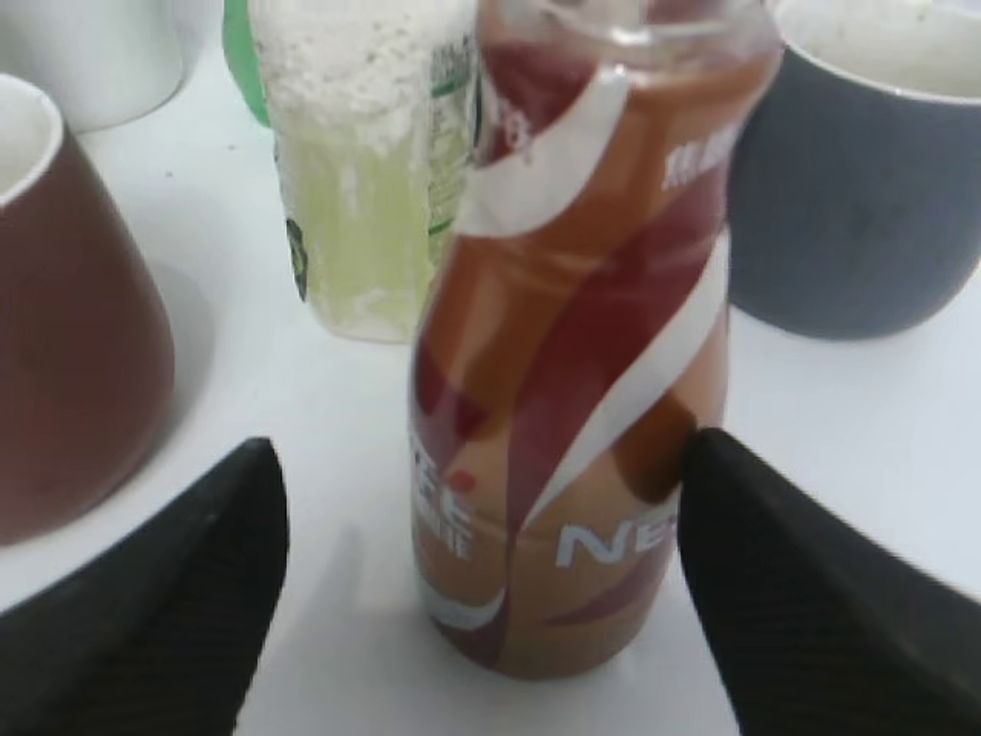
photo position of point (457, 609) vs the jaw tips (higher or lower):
lower
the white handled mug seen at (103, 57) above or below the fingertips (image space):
above
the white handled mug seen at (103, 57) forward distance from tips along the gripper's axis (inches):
9.3
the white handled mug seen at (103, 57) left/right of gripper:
left
